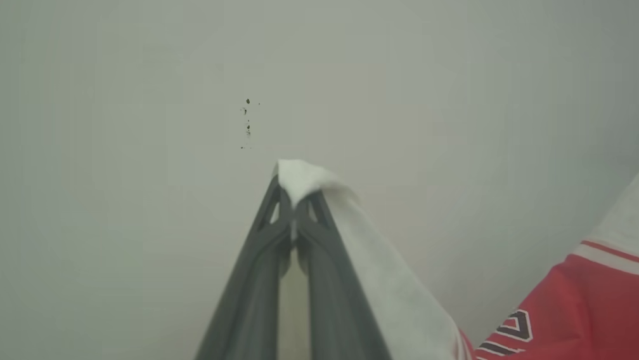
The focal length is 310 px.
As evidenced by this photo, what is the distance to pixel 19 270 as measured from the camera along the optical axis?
9.48 inches

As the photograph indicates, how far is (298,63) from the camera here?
1.049 ft

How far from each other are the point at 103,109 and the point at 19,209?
0.108 metres

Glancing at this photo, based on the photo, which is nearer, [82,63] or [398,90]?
[82,63]

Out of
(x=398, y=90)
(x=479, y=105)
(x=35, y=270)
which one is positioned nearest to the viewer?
(x=35, y=270)

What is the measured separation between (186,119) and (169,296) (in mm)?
165

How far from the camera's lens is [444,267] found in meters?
0.400

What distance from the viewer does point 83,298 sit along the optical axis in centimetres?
25.8

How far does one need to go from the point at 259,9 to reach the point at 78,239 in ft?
0.905

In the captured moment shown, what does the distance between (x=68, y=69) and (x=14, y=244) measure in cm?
15.6

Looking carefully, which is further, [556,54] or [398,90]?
[556,54]

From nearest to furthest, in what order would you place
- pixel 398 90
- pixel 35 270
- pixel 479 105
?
pixel 35 270
pixel 398 90
pixel 479 105

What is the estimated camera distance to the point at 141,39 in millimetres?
268

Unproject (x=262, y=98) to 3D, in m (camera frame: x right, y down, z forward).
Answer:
(-0.058, -0.083, 0.308)

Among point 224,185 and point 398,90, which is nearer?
point 224,185

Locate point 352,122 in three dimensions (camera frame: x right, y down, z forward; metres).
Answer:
(0.036, -0.064, 0.342)

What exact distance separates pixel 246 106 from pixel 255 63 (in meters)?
0.046

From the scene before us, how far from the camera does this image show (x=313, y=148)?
32.8 centimetres

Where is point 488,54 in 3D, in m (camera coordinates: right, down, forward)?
(0.259, -0.193, 0.469)

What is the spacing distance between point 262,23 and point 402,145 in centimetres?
20.5

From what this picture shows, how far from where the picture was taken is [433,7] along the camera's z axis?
387mm

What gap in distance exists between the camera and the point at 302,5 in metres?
0.319

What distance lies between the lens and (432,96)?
1.290 feet
